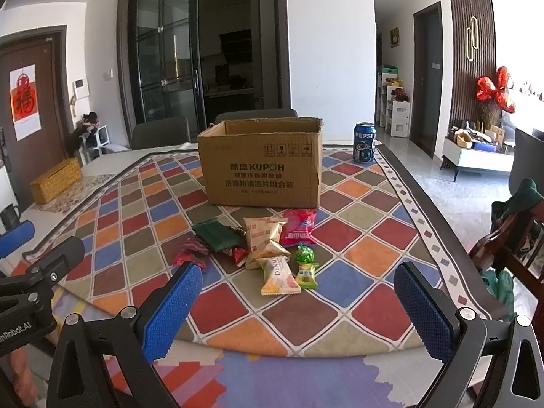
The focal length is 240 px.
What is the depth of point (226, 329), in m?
0.23
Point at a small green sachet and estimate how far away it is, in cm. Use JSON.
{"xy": [308, 275], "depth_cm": 29.4}
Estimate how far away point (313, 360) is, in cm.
19.7
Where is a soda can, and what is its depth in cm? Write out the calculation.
Location: (365, 142)
Edge pixels: (363, 163), (365, 122)
Span in pixels = sqrt((365 - 363)^2 + (163 - 122)^2) = 41 px
Real span: about 11.4 cm
Depth = focal length * real span / span in pixels = 240 * 11.4 / 41 = 66.7 cm
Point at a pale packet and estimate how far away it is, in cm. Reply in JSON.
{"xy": [279, 276], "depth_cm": 28.0}
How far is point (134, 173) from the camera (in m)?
0.68
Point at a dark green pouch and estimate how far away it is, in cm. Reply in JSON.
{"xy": [215, 236], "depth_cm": 34.1}
